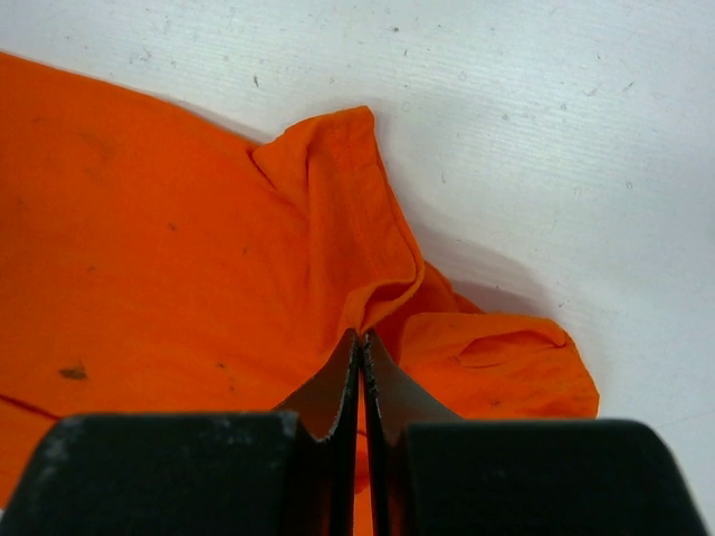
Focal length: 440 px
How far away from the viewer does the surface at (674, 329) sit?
~233 mm.

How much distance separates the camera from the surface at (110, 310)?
~273 mm.

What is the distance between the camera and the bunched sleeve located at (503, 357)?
~233 mm.

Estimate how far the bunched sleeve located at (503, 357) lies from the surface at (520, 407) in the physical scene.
~35 mm.

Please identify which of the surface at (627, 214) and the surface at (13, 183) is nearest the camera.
The surface at (627, 214).

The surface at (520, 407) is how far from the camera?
~245 mm.

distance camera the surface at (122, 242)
~257 mm.

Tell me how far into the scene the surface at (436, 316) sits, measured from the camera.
~230 mm.

